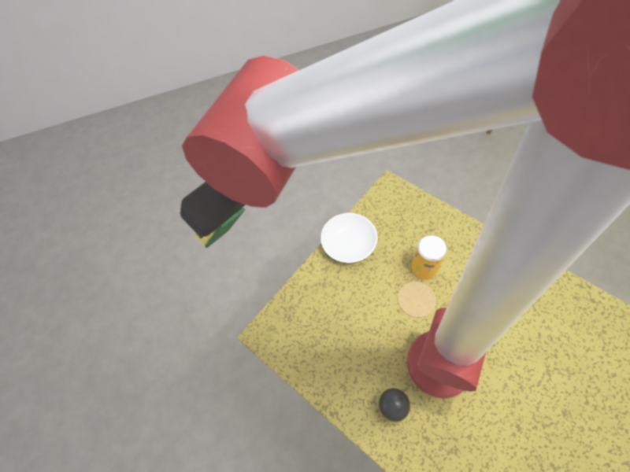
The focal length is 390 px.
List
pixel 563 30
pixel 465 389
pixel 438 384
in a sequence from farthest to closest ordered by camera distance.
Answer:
1. pixel 438 384
2. pixel 465 389
3. pixel 563 30

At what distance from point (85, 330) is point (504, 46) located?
228.1 cm

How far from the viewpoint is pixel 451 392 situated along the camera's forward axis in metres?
0.825

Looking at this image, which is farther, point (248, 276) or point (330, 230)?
point (248, 276)

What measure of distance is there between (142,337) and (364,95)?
2004 mm

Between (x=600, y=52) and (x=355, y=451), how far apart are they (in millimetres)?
1769

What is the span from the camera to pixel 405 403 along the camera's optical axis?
80.0 cm

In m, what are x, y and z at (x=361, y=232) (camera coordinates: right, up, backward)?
(0.128, 0.010, -1.061)

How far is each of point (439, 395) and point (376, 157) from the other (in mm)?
1757

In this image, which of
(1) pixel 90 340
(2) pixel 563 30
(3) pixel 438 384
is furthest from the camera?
(1) pixel 90 340

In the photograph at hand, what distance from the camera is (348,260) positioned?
100.6 centimetres

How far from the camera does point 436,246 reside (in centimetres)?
89.6

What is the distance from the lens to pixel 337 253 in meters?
1.035

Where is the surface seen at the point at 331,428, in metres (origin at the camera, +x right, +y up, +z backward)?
(0.070, -0.836, -1.682)

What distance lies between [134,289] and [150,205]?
0.538m

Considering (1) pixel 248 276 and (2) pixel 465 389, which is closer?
(2) pixel 465 389

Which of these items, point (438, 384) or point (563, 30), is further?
point (438, 384)

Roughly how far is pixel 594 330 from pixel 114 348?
1.981 meters

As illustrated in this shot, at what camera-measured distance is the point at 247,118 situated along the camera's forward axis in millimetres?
365

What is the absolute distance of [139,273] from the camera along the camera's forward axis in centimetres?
213.0

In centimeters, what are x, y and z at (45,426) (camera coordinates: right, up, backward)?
(-124.3, -88.0, -178.6)

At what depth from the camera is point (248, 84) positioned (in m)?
0.385

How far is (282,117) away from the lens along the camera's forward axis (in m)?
0.332
